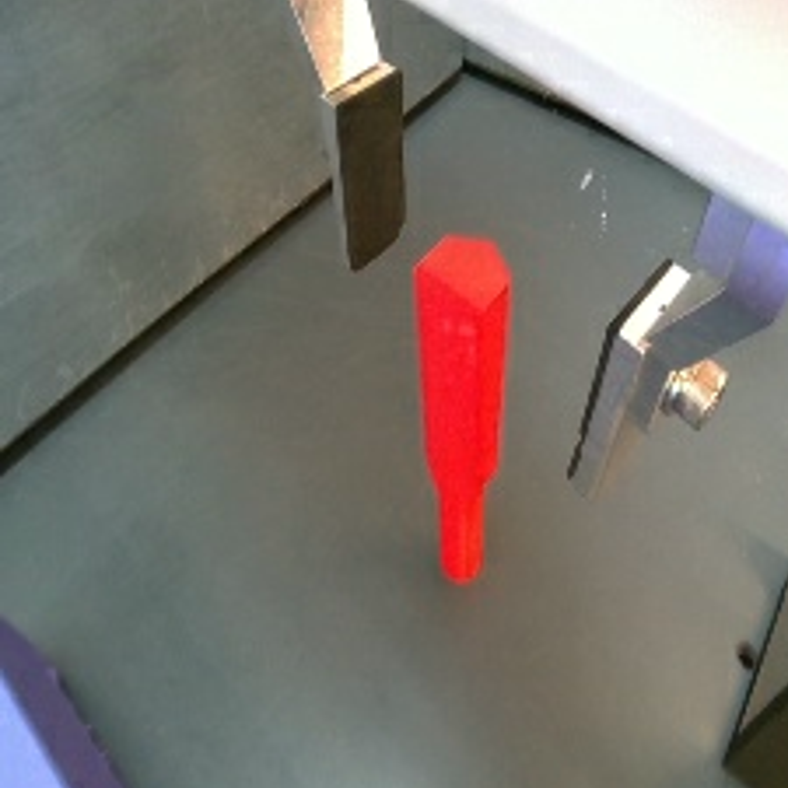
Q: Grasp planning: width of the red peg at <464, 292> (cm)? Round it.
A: 2 cm
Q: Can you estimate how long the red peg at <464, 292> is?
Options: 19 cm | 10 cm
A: 10 cm
